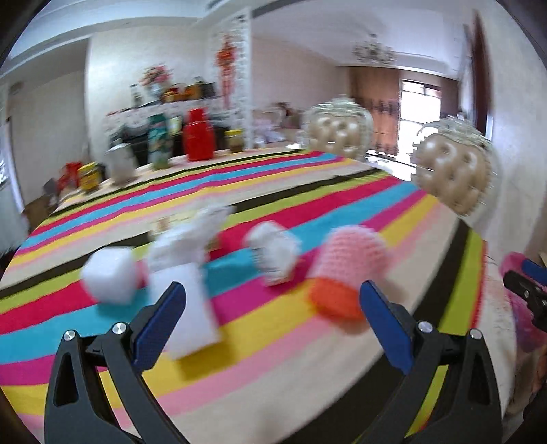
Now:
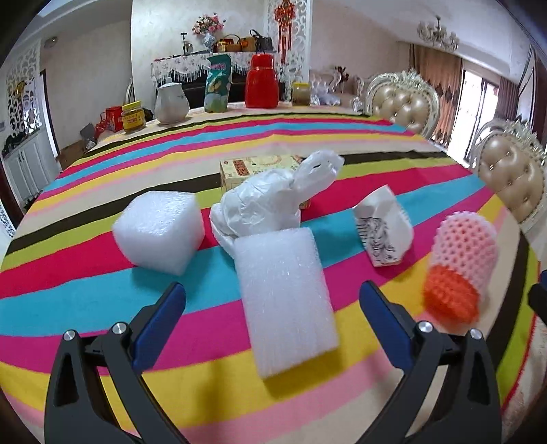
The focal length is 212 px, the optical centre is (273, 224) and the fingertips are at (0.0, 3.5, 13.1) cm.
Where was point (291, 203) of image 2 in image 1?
[189, 248]
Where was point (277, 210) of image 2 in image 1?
[178, 254]
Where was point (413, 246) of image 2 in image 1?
[311, 263]
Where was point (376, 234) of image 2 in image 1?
[262, 260]
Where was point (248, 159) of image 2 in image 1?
[170, 217]
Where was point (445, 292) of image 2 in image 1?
[327, 297]
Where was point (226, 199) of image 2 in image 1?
[150, 249]
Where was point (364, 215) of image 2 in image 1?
[254, 247]
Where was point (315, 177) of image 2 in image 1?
[205, 227]
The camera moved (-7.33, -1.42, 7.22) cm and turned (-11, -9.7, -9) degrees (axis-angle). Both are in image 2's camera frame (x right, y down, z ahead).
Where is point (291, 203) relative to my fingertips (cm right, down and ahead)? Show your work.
Match in image 1: (189, 248)
Lens distortion: too large to triangulate
Estimated depth ≈ 17.0 cm
Right of the camera = (x - centre x) · depth / focal length = (291 - 273) · 17.0 / 212 = 1.4 cm
Down from the camera = (y - centre y) · depth / focal length = (203 - 224) · 17.0 / 212 = -1.7 cm
From the fingertips = (right, down, depth) - fingertips = (1.4, -1.7, 17.0) - (0.0, 3.5, 13.1) = (1.4, -5.2, 3.9) cm
If I closed now, would that point be between the fingertips? no
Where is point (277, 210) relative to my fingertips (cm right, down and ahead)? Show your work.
Match in image 1: (178, 254)
Lens distortion: too large to triangulate
Estimated depth ≈ 16.5 cm
Right of the camera = (x - centre x) · depth / focal length = (277 - 273) · 16.5 / 212 = 0.3 cm
Down from the camera = (y - centre y) · depth / focal length = (210 - 224) · 16.5 / 212 = -1.1 cm
From the fingertips = (right, down, depth) - fingertips = (0.3, -1.1, 16.5) - (0.0, 3.5, 13.1) = (0.3, -4.6, 3.4) cm
If I closed now, would that point be between the fingertips? no
